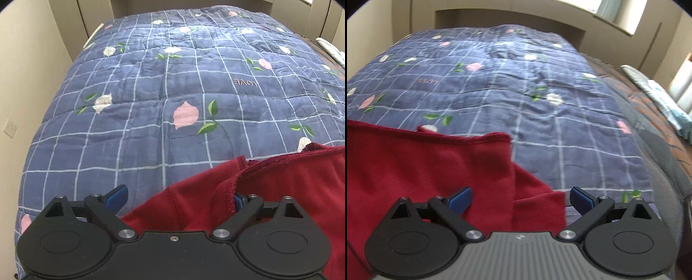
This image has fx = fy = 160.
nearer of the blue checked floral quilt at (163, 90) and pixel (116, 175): Pixel (116, 175).
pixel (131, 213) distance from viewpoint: 17.7cm.
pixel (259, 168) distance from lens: 16.5cm.
